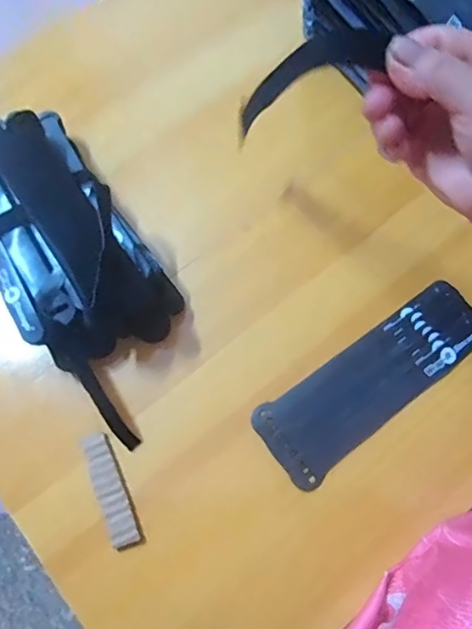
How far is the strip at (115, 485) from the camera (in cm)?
37.9
